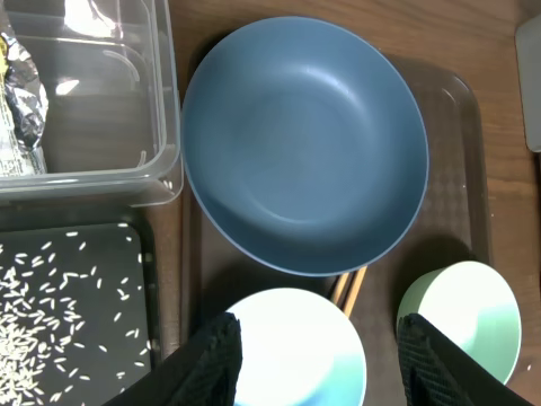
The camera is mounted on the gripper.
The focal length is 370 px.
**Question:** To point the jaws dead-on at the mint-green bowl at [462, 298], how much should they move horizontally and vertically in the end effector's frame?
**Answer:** 144 mm to the right, 172 mm down

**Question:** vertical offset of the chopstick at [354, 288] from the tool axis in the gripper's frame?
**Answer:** 137 mm down

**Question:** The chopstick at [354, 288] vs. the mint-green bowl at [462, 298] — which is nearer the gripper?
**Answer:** chopstick

